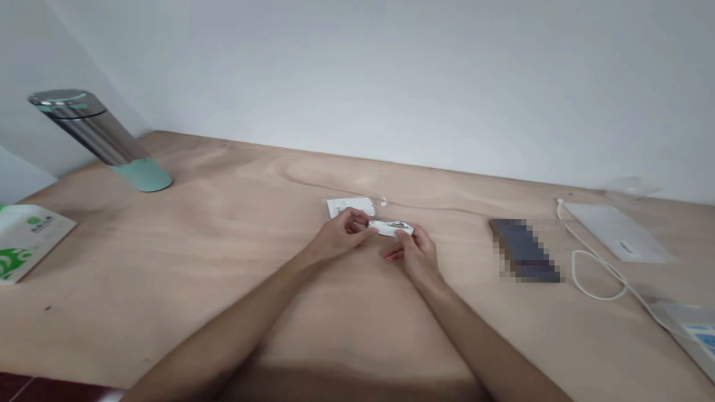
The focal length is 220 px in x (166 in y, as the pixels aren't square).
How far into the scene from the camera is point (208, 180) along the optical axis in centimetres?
46.8

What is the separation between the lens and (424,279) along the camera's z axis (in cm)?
31.7

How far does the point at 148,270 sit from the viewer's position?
31.0 cm

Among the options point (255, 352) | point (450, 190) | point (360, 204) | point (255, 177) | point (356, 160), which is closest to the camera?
point (255, 352)

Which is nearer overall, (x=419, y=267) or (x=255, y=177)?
(x=419, y=267)

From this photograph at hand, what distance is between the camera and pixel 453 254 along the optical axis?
42.3cm

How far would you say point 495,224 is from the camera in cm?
47.9

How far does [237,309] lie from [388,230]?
0.254 metres

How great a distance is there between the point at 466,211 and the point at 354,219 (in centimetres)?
28.1

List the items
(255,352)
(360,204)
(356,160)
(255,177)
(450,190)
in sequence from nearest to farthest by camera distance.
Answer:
(255,352)
(360,204)
(255,177)
(450,190)
(356,160)

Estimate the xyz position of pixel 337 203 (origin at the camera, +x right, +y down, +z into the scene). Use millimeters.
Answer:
(-43, 6, 452)

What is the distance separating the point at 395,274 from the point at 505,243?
0.254 m

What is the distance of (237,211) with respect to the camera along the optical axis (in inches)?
16.36

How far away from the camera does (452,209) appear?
507 millimetres

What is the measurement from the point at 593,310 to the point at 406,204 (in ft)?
1.249

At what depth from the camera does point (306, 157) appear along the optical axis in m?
0.594

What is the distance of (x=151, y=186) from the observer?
41.6 centimetres

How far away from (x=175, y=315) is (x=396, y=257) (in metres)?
0.335

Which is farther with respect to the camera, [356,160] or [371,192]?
[356,160]

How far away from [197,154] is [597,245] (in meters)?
0.965

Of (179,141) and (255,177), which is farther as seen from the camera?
(179,141)

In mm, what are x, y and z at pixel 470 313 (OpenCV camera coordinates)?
(146, 193, 287)

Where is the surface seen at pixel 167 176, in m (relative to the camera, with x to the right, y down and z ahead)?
(-0.401, -0.069, 0.433)
